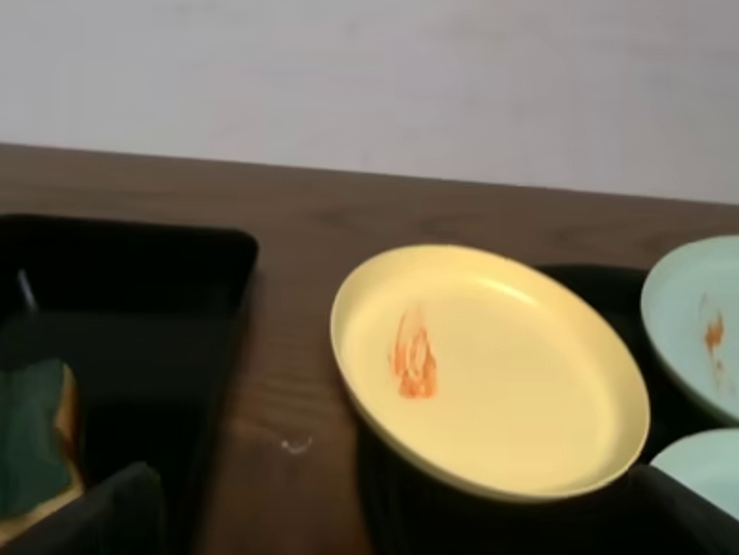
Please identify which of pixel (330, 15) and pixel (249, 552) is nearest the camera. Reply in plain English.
Pixel (249, 552), it seems.
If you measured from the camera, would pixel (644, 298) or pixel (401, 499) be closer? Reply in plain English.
It's pixel (401, 499).
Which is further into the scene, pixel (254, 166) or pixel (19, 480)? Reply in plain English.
My answer is pixel (254, 166).
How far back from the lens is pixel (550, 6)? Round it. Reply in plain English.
Approximately 0.53 m.
